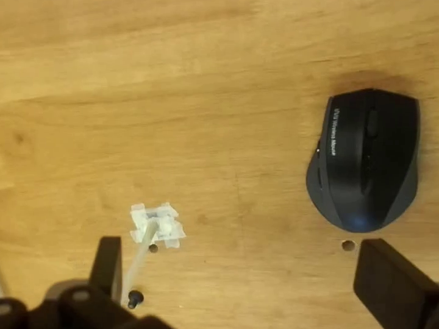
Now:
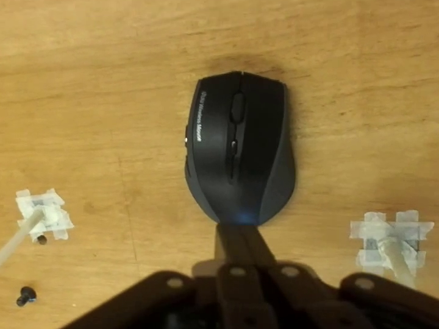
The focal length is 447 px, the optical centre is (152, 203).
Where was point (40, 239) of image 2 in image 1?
[151, 247]
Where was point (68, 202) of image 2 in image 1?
[182, 214]
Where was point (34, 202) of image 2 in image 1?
[148, 214]
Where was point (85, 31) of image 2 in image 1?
[212, 60]
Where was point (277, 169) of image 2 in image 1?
[405, 185]
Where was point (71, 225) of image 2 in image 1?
[183, 235]
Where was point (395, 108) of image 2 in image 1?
out of view
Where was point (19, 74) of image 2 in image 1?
[142, 99]
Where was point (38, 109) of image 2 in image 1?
[159, 130]
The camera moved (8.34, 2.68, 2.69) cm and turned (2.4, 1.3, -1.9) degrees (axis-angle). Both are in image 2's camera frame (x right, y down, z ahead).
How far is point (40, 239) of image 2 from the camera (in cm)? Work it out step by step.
In image 1: (151, 247)
Lens distortion: small
Corrected for the turn = (151, 247) rotated by (-2.4, -1.3, 1.9) degrees = (139, 266)
Parallax in x = 139 - 40 = 99 px
Pixels from centre = 139 - 152 = -13 px
Depth = (focal length * move right - pixels from centre * move ahead) / parallax = (447 * 8.34 - (-13) * 2.69) / 99 = (3727.98 - (-34.97)) / 99 = 3762.95 / 99 = 38.0 cm
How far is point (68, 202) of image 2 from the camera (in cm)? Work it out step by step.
In image 1: (182, 214)
Lens distortion: small
Corrected for the turn = (182, 214) rotated by (-2.4, -1.3, 1.9) degrees = (171, 234)
Parallax in x = 171 - 68 = 103 px
Pixels from centre = 171 - 152 = 19 px
Depth = (focal length * move right - pixels from centre * move ahead) / parallax = (447 * 8.34 - 19 * 2.69) / 103 = (3727.98 - 51.11) / 103 = 3676.87 / 103 = 35.7 cm
